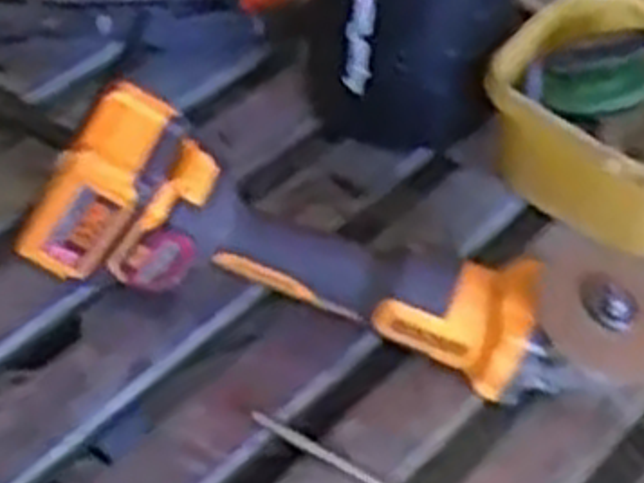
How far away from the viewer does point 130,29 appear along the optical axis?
963mm

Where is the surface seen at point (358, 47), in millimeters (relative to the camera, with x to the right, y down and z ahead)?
(23, -122, 881)

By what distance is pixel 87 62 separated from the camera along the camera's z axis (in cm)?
97.4

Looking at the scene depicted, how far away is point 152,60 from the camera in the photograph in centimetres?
97.6

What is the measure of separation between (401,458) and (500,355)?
0.273 ft

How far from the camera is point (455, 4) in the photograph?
0.85m

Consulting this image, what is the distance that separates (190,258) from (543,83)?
0.885 ft

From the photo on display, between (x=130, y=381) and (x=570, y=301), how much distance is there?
25.2 cm

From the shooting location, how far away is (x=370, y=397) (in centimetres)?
82.0

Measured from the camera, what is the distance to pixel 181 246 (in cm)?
78.7

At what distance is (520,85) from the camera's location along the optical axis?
0.90 meters

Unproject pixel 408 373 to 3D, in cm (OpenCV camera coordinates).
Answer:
(5.1, 7.9, 82.7)

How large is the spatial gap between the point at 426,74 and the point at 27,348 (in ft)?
1.00

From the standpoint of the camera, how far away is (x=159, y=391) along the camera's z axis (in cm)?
80.9

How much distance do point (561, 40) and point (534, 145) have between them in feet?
0.31

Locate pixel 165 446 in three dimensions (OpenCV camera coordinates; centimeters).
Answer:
(-8.7, 11.4, 77.6)

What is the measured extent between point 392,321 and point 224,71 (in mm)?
269

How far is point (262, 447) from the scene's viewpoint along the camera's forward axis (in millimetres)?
786
